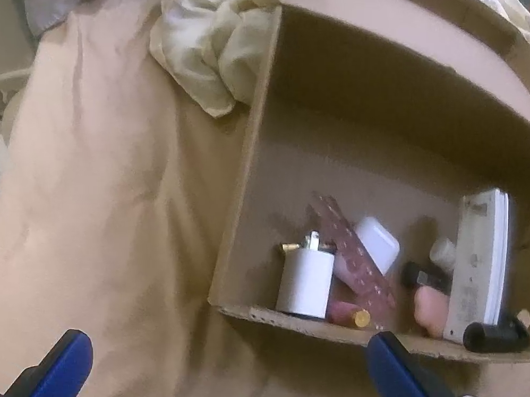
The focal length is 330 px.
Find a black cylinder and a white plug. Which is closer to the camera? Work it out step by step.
Black cylinder: at (494, 336), depth ≈ 15.9 cm
White plug: at (305, 284), depth ≈ 19.7 cm
Compare the depths: 15.9 < 19.7
Answer: black cylinder
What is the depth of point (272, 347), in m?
0.214
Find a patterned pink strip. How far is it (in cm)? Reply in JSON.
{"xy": [350, 247], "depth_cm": 21.6}
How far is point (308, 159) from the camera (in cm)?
25.6
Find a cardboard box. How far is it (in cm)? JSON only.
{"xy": [233, 215], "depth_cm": 13.9}
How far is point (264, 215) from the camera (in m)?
0.243
